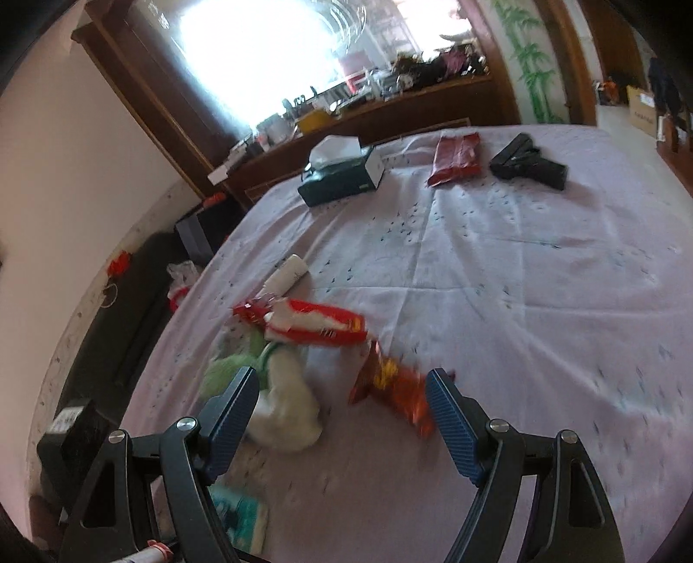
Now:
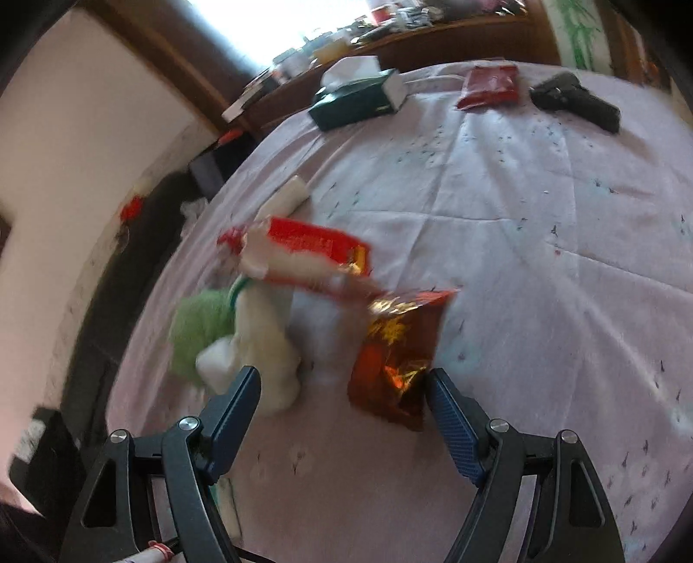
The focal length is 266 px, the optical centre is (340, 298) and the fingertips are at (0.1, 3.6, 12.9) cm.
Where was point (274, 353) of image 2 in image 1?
[304, 401]
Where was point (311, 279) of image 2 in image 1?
[322, 343]
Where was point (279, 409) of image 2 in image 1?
[307, 445]
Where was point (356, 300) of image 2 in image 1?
[357, 358]
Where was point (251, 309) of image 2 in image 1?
[281, 369]
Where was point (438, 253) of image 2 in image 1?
[419, 317]
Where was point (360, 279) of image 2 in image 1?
[360, 342]
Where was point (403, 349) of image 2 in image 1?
[402, 387]
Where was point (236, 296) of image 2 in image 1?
[267, 359]
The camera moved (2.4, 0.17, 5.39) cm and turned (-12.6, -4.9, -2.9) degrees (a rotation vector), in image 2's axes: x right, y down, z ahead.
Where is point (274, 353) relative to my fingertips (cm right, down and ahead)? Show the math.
Same point in image 1: (304, 401)
Lens distortion: small
Corrected for the turn = (304, 401) rotated by (12.6, 4.9, 2.9) degrees = (325, 336)
Disparity in x = 325 - 274 = 51 px
Pixels from centre = 325 - 340 = -15 px
Depth = (focal length * move right - pixels from centre * move ahead) / disparity = (266 * 2.4 - (-15) * 5.39) / 51 = (638.4 - (-80.85)) / 51 = 719.25 / 51 = 14.1 cm
Right of the camera = (x - centre x) * depth / focal length = (274 - 340) * 14.1 / 266 = -3.5 cm
Down from the camera = (y - centre y) * depth / focal length = (353 - 298) * 14.1 / 266 = 2.9 cm
Offset = (right, down, depth) - fingertips = (-3.5, 2.9, 14.1) - (0.1, 3.6, 12.9) = (-3.6, -0.7, 1.2) cm
Between the fingers? maybe
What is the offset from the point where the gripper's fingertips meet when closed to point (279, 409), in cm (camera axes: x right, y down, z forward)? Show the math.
Same point in image 1: (307, 445)
Lens distortion: large, but it mostly cancels out here
Corrected for the turn = (307, 445) rotated by (12.6, 4.9, 2.9) degrees = (327, 374)
Disparity in x = 327 - 279 = 48 px
Pixels from centre = 327 - 340 = -13 px
Depth = (focal length * move right - pixels from centre * move ahead) / disparity = (266 * 2.4 - (-13) * 5.39) / 48 = (638.4 - (-70.07)) / 48 = 708.47 / 48 = 14.8 cm
Right of the camera: about -3.7 cm
Down from the camera: about 6.7 cm
Offset = (right, down, depth) - fingertips = (-3.7, 6.7, 14.8) - (0.1, 3.6, 12.9) = (-3.8, 3.1, 1.9) cm
Between the fingers? no
